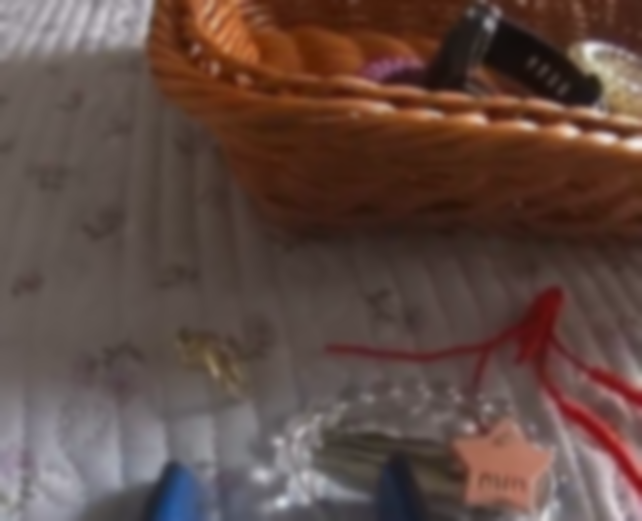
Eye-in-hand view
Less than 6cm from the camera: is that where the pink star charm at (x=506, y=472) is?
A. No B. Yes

A. No

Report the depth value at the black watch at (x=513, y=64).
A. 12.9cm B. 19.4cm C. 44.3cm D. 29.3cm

B. 19.4cm

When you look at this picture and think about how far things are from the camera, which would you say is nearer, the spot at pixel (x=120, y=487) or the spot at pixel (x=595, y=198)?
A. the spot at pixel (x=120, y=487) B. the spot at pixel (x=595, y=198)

A. the spot at pixel (x=120, y=487)

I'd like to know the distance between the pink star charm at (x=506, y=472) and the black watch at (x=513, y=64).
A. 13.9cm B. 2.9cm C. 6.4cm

A. 13.9cm

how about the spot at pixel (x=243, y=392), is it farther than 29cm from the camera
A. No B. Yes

A. No

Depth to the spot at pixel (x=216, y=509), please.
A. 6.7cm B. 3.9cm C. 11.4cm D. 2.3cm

C. 11.4cm

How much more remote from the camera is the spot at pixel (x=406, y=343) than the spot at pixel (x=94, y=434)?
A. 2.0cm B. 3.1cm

B. 3.1cm

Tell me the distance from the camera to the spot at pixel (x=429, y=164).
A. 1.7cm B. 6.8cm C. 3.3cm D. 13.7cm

D. 13.7cm

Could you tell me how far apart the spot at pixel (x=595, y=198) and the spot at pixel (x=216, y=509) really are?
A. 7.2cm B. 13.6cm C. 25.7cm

B. 13.6cm

